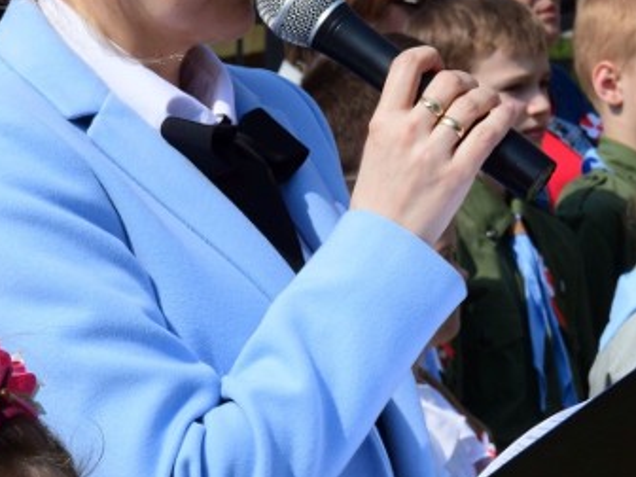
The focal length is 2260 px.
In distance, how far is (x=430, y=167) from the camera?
232 cm

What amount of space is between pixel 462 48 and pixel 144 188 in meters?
2.73

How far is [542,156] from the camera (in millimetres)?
2537

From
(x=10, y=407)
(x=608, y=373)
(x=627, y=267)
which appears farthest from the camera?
(x=627, y=267)

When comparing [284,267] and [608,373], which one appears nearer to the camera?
[284,267]

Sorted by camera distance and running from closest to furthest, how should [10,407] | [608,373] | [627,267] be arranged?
[10,407]
[608,373]
[627,267]

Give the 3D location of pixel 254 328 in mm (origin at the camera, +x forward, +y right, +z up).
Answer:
(2379, -67, -94)

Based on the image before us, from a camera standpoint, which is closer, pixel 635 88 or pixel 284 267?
pixel 284 267

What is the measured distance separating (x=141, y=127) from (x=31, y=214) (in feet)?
0.59

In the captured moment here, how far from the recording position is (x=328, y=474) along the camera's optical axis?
2237 millimetres

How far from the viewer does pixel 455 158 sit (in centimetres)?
232

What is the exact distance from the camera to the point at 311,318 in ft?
7.32

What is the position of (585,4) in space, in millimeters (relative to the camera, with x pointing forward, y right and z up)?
(5983, 710, 620)

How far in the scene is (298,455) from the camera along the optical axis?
220cm

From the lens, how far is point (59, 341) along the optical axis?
2248 mm

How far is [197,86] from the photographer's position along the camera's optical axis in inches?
103

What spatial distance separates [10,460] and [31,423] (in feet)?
0.14

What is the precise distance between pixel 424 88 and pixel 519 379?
255cm

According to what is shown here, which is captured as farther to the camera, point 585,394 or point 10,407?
point 585,394

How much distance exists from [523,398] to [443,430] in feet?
2.72

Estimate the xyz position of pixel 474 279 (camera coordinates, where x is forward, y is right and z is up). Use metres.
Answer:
(4.80, 0.33, -0.09)

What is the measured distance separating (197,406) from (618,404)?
411 mm

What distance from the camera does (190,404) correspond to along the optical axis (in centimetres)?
223
